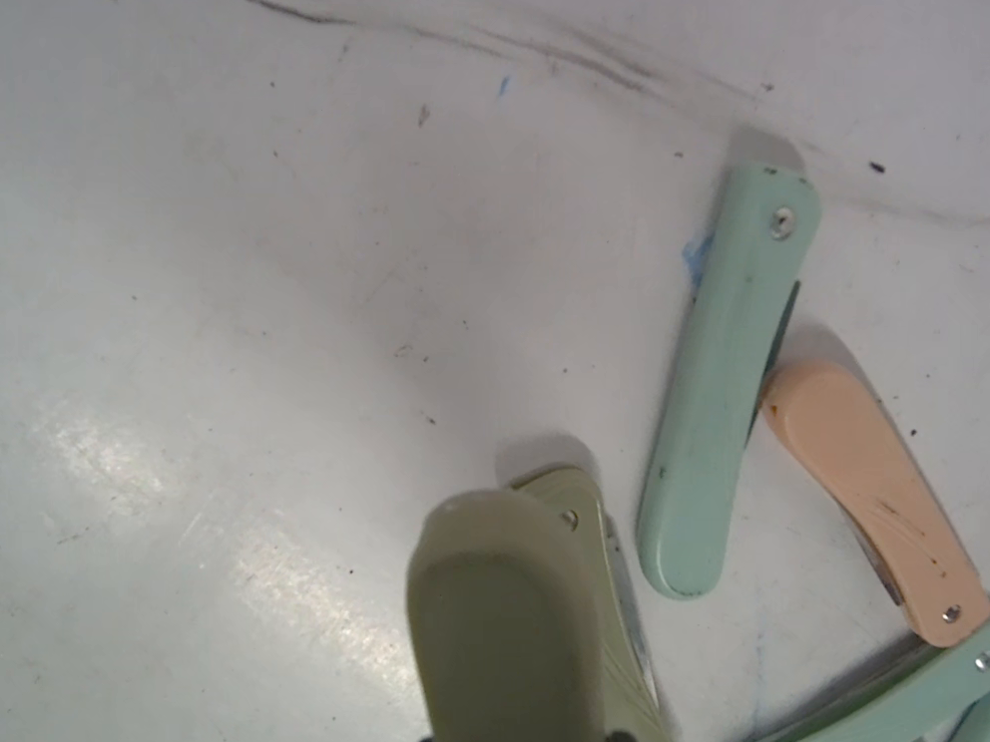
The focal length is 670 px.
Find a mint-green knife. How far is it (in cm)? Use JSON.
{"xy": [771, 208], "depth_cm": 14.5}
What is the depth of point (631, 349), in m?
0.155
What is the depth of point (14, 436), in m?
0.130
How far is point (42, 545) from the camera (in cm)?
13.6
